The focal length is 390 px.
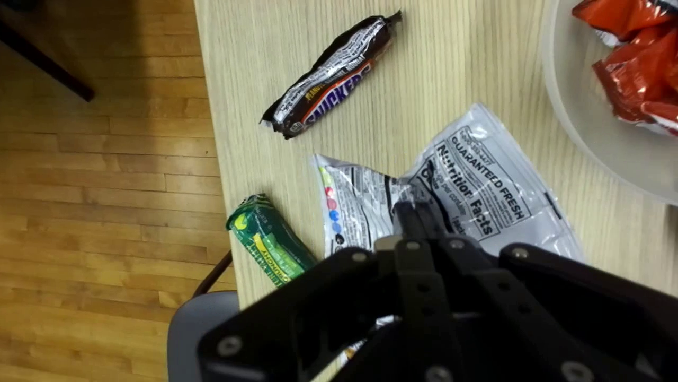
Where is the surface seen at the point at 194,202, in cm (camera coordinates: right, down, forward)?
(-43.4, 3.4, 114.1)

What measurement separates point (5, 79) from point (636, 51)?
61.27 inches

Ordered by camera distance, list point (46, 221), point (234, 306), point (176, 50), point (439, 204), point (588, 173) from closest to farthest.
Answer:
1. point (439, 204)
2. point (588, 173)
3. point (234, 306)
4. point (176, 50)
5. point (46, 221)

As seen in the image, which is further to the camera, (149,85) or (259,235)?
(149,85)

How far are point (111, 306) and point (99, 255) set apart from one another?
7.33 inches

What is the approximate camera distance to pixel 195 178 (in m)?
1.119

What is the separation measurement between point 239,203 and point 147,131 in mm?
879

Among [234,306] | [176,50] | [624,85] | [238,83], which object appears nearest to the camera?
[624,85]

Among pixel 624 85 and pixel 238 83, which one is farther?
pixel 238 83

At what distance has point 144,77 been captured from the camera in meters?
1.080

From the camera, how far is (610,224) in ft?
1.039

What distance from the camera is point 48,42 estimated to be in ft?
3.703

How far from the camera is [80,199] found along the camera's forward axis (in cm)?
120.9

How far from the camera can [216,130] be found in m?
0.369

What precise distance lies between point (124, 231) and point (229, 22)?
1.076 m

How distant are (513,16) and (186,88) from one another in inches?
37.70

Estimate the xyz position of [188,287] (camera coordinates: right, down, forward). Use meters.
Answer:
(-0.489, 0.307, 1.236)

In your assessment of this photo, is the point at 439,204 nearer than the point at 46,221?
Yes

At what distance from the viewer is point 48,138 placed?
46.76 inches

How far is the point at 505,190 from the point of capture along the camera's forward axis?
16.3cm

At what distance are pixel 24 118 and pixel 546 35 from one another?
57.84 inches

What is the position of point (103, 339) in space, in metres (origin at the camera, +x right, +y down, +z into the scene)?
(-0.829, 0.515, 1.348)

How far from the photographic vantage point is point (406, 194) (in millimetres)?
173
